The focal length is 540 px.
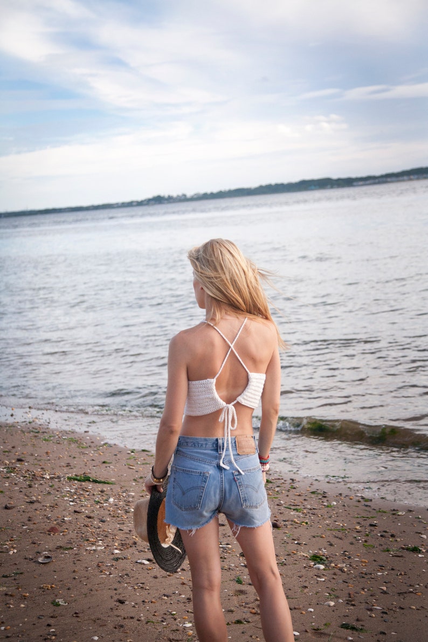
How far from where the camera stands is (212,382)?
7.72ft

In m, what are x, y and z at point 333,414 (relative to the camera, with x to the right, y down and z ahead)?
(1.74, 1.37, 7.91)

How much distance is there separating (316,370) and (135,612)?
23.7ft

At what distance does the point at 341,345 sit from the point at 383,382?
2701 mm

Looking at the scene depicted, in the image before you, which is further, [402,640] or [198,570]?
[402,640]

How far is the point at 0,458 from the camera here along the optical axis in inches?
243

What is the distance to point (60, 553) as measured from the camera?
13.2 feet

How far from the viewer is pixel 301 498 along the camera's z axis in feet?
17.9

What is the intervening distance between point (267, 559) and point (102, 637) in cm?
139

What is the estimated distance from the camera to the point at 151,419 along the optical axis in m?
8.60

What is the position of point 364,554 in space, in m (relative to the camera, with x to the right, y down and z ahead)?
(1.18, 1.84, 4.25)

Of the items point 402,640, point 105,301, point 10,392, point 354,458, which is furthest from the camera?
point 105,301

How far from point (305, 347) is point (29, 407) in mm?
5812

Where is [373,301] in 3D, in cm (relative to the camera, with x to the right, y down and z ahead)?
(468, -57, 1591)

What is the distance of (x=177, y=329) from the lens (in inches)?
597

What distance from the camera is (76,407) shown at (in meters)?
9.39

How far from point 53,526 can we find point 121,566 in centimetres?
84

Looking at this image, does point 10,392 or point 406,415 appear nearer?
point 406,415

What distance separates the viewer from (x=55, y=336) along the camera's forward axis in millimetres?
15484

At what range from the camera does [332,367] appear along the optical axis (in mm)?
10180

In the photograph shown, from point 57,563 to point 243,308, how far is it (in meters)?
2.62

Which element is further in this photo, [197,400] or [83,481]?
[83,481]

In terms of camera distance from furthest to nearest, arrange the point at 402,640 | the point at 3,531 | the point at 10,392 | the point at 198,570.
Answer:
the point at 10,392, the point at 3,531, the point at 402,640, the point at 198,570
